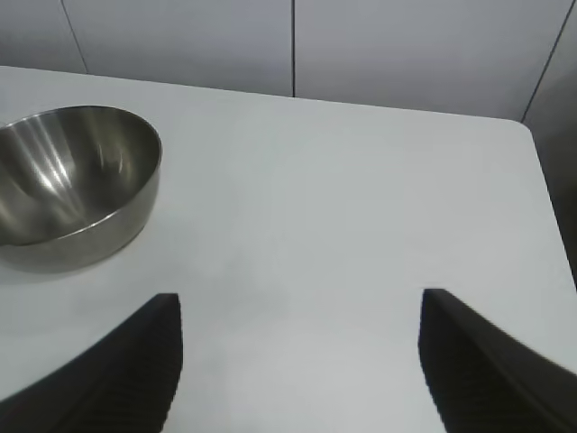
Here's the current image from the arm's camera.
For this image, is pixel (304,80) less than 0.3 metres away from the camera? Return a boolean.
False
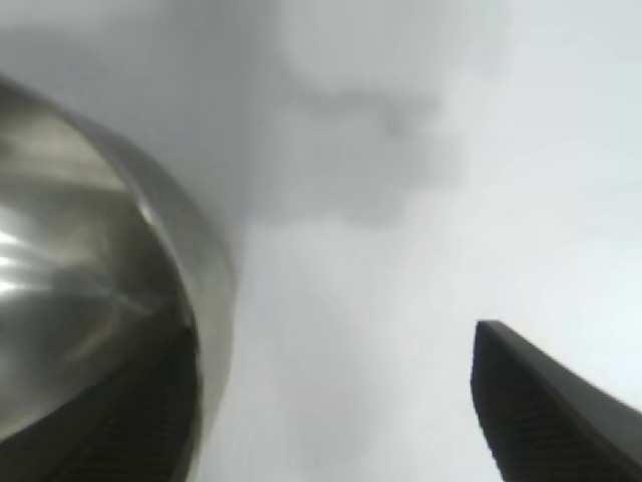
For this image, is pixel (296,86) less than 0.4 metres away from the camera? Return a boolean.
True
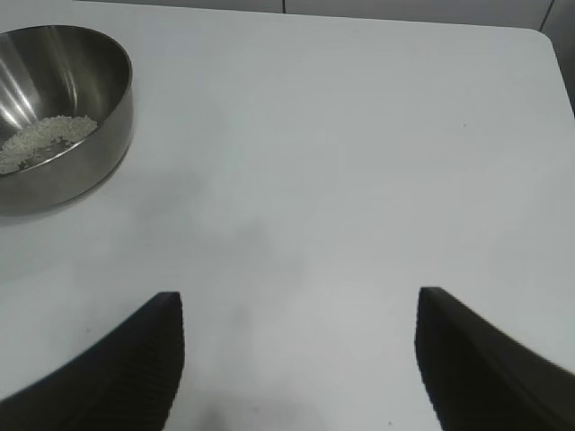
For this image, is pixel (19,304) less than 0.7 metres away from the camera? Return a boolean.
True
